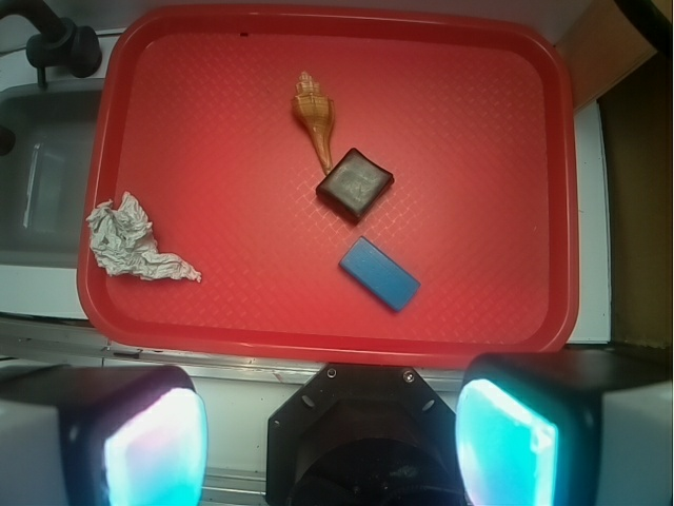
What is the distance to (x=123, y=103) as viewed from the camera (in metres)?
0.307

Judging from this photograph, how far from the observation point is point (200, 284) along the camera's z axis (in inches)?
11.61

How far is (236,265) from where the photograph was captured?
29.6cm

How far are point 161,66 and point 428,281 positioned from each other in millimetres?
311

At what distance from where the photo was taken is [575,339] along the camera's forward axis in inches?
11.33

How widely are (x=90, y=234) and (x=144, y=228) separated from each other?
0.187 feet

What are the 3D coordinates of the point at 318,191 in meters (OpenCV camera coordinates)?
(-0.001, -0.055, 0.285)

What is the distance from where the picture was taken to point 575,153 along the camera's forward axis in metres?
0.287

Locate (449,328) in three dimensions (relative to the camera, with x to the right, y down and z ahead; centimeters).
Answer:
(10.8, 5.9, 28.8)

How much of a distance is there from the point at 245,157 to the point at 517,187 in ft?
0.782

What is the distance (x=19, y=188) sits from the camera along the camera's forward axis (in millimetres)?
312

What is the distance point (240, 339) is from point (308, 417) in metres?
0.081

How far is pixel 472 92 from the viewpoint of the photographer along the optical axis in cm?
30.3

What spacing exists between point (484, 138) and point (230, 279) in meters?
0.254

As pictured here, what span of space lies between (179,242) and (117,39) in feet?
0.714

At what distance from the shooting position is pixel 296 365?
0.288 meters

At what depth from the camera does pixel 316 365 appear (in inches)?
11.30

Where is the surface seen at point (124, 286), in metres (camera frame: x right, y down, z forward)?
(-0.170, 0.024, 0.296)
